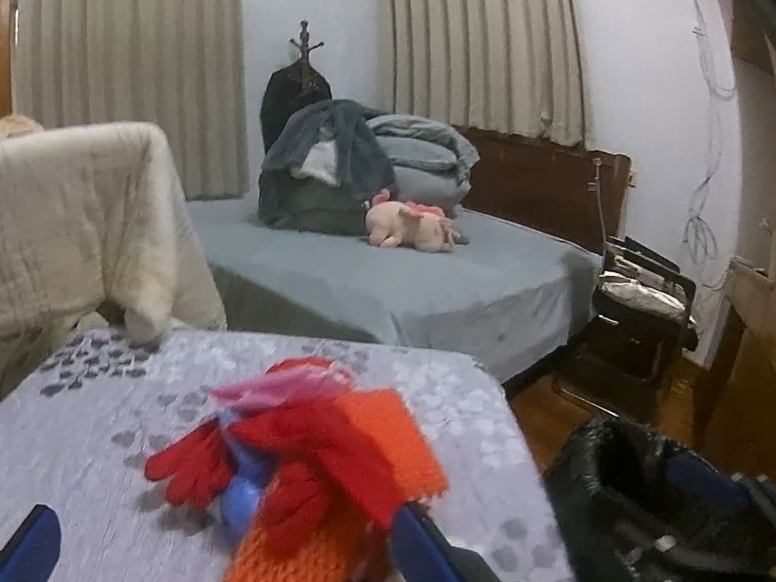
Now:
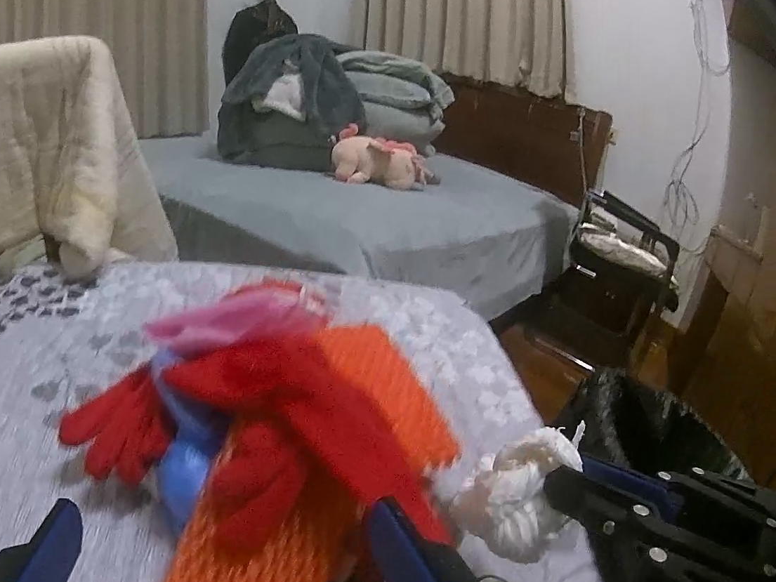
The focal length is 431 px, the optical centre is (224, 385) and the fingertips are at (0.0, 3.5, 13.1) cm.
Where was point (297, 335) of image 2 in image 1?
[326, 400]
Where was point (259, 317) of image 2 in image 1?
[298, 386]
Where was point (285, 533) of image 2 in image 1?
[315, 541]
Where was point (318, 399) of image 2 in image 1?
[340, 446]
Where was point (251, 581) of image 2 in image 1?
[290, 575]
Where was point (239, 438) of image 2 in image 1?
[283, 473]
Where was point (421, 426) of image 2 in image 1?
[419, 467]
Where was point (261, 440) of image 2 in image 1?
[299, 474]
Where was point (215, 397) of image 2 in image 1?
[265, 444]
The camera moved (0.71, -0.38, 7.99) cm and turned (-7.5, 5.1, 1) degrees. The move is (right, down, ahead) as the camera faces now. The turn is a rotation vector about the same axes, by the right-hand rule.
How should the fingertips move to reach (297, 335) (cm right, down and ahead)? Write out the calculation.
Match in image 1: (326, 400)
Lens distortion: too large to triangulate
Estimated depth ≈ 20.7 cm
Right of the camera = (x - centre x) × depth / focal length = (297 - 224) × 20.7 / 431 = 3.5 cm
Down from the camera = (y - centre y) × depth / focal length = (335 - 385) × 20.7 / 431 = -2.4 cm
Offset = (right, down, depth) - fingertips = (3.5, -2.4, 20.7) - (0.0, 3.5, 13.1) = (3.5, -5.9, 7.6) cm
Would closing now pinch that exact spot? no
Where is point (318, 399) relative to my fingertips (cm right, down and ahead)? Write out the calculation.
Match in image 1: (340, 446)
Lens distortion: too large to triangulate
Estimated depth ≈ 17.3 cm
Right of the camera = (x - centre x) × depth / focal length = (318 - 224) × 17.3 / 431 = 3.8 cm
Down from the camera = (y - centre y) × depth / focal length = (399 - 385) × 17.3 / 431 = 0.6 cm
Offset = (right, down, depth) - fingertips = (3.8, 0.6, 17.3) - (0.0, 3.5, 13.1) = (3.8, -2.9, 4.2) cm
Would closing now pinch that exact spot? no
